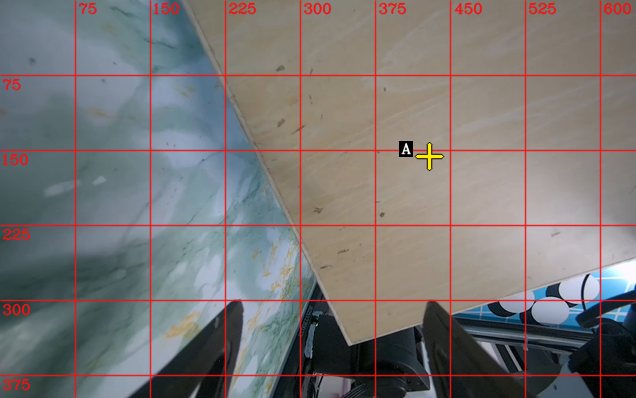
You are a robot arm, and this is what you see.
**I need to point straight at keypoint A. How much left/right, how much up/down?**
right 2.3 inches / up 1.8 inches

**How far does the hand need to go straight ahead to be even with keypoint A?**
2.4 inches

